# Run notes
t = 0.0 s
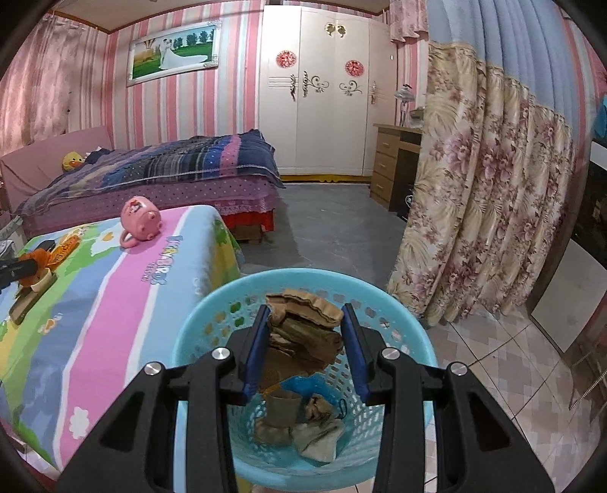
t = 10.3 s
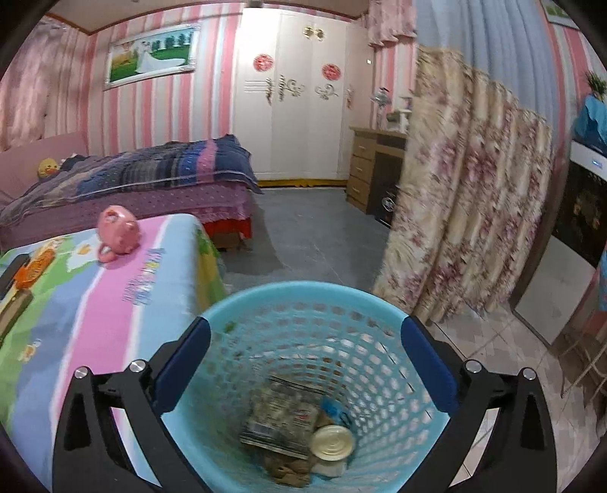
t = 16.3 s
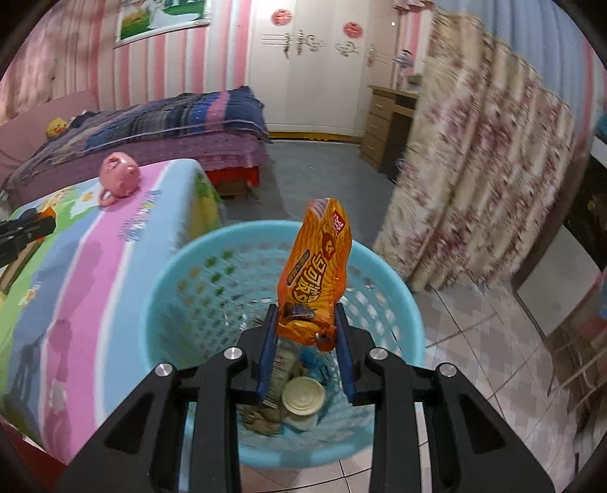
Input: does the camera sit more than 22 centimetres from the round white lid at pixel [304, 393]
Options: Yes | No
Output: Yes
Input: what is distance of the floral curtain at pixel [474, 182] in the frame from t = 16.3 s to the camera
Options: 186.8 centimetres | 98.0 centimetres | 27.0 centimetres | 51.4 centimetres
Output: 51.4 centimetres
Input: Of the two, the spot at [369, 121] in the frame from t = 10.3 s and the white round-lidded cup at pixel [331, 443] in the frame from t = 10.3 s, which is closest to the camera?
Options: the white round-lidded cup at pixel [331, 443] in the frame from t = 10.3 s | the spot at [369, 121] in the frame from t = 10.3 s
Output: the white round-lidded cup at pixel [331, 443] in the frame from t = 10.3 s
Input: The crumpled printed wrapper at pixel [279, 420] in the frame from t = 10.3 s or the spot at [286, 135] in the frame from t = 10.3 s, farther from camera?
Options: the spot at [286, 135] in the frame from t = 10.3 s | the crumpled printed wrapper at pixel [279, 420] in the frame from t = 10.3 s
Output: the spot at [286, 135] in the frame from t = 10.3 s
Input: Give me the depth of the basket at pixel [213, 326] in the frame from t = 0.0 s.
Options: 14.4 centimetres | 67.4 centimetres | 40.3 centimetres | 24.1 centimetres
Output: 24.1 centimetres
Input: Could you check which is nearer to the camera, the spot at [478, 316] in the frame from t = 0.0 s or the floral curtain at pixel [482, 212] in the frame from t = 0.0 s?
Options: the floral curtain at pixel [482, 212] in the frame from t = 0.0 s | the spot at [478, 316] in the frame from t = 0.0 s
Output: the floral curtain at pixel [482, 212] in the frame from t = 0.0 s
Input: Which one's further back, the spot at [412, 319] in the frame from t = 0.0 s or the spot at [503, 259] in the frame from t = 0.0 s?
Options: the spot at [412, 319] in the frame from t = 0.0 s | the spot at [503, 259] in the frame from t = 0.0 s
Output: the spot at [503, 259] in the frame from t = 0.0 s
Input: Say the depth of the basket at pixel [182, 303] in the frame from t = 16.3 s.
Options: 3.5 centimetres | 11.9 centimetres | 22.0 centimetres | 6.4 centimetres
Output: 22.0 centimetres
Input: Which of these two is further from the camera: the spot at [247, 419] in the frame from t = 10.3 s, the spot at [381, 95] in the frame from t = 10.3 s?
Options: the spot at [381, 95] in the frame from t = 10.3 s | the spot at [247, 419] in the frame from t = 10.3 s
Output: the spot at [381, 95] in the frame from t = 10.3 s
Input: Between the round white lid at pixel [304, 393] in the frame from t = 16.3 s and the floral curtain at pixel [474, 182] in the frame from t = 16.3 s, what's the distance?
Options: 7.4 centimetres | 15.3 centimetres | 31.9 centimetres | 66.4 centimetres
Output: 66.4 centimetres
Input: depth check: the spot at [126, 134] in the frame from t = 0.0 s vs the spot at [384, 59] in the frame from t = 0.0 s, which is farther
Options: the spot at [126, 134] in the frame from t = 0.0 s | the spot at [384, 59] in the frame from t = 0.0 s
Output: the spot at [126, 134] in the frame from t = 0.0 s
